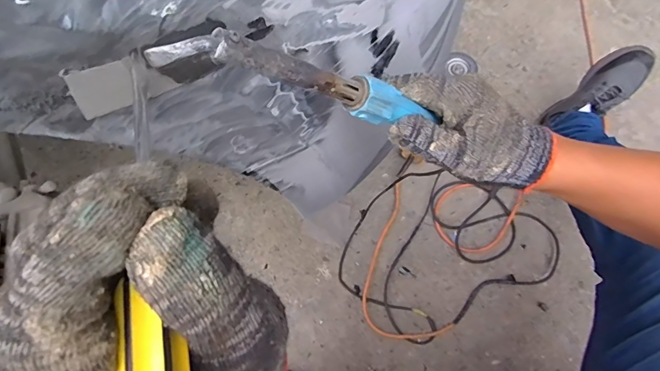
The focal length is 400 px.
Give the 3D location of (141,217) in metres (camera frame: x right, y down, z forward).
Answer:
(-0.056, 0.010, 0.116)

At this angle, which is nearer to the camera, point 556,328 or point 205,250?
point 205,250

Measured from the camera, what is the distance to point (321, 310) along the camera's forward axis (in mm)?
810

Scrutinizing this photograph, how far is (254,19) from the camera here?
8.42 inches

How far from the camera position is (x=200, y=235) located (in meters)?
0.12

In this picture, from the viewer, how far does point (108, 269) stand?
109 mm

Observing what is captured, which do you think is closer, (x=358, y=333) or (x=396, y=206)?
(x=358, y=333)

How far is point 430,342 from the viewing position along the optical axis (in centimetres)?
78.7

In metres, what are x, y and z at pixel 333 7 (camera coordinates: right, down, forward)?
(0.002, -0.111, 0.247)

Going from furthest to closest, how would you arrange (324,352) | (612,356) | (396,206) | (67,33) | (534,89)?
(534,89) → (396,206) → (324,352) → (612,356) → (67,33)

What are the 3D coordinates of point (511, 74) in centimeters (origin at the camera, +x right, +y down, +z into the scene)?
(49.7, -30.5, 108.3)

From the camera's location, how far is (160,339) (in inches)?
4.55

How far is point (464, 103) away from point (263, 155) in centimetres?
15.4

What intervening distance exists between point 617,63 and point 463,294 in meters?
0.58

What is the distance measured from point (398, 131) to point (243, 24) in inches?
4.97

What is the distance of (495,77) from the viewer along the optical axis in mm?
1077

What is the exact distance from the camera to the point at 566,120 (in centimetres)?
85.4

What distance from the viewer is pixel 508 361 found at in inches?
30.45

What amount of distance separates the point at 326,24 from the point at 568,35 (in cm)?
115.7

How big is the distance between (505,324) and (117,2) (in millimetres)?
857

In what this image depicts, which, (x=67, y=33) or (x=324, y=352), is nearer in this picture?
(x=67, y=33)

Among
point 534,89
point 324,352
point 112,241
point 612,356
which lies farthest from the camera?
point 534,89

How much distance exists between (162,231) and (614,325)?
0.63 m
